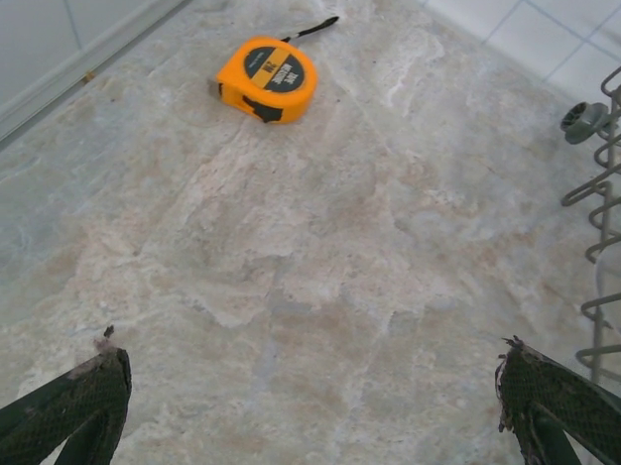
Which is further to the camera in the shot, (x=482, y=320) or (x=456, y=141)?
(x=456, y=141)

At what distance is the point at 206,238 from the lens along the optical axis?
218 mm

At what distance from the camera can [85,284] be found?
0.628 feet

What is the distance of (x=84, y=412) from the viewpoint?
0.253 feet

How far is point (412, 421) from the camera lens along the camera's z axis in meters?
0.206

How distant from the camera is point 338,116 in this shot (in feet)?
0.927

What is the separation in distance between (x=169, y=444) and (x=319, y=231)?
0.136m

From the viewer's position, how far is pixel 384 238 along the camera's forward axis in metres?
0.249

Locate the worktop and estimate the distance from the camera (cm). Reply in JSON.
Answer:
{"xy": [322, 243], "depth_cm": 23.6}

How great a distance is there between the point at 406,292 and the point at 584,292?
14.4cm

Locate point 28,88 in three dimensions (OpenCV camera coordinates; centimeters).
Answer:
(-19.5, -9.9, 26.7)

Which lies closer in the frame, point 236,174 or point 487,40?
point 236,174

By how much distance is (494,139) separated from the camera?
1.046 feet

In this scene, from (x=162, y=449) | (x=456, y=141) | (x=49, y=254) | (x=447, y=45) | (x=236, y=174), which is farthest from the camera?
(x=447, y=45)

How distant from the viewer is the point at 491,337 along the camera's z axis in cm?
24.0

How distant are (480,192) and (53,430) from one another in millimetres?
288

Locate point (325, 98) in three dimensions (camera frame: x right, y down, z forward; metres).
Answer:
(0.011, -0.099, 0.287)

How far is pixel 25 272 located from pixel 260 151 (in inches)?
5.66

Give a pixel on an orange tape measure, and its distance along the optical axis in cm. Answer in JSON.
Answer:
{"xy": [268, 78], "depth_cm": 25.2}
